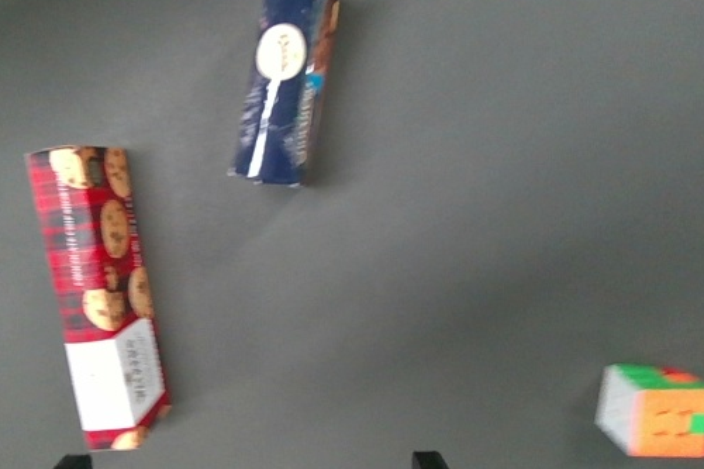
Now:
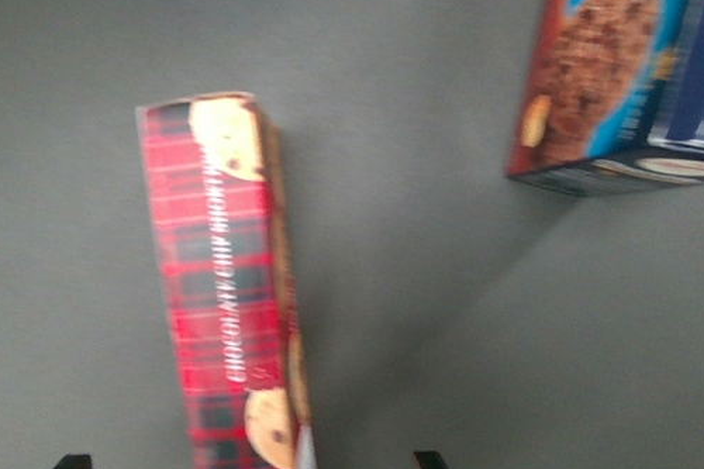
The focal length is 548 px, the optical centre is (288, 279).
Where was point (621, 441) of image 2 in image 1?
[331, 329]
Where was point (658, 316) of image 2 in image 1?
[347, 256]
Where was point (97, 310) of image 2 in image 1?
[32, 254]
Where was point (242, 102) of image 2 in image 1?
[73, 150]
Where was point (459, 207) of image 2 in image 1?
[231, 193]
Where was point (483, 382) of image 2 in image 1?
[250, 295]
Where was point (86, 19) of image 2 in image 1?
[16, 86]
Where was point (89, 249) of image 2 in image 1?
[25, 219]
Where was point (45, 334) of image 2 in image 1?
[4, 268]
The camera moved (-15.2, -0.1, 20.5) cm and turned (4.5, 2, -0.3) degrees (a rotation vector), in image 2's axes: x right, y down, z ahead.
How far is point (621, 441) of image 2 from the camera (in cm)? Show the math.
In image 1: (331, 329)
Lens distortion: small
Without the rotation = (331, 329) rotated by (-4.5, -2, 0.3) degrees = (312, 373)
Shift in x = 312 - 621 = -309 px
Pixels from centre = 312 - 288 = 24 px
Depth = (focal length · move right - pixels from centre · move ahead) / shift = (548 · (-15.2) - 24 · 20.5) / (-309) = (-8329.6 - 492) / (-309) = -8821.6 / (-309) = 28.5 cm
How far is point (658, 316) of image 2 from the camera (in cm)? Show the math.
In image 1: (347, 256)
Lens distortion: small
Without the rotation = (347, 256) rotated by (-4.5, -2, 0.3) degrees = (328, 299)
Shift in x = 328 - 658 = -330 px
Pixels from centre = 328 - 288 = 40 px
Depth = (focal length · move right - pixels from centre · move ahead) / shift = (548 · (-15.2) - 40 · 20.5) / (-330) = (-8329.6 - 820) / (-330) = -9149.6 / (-330) = 27.7 cm
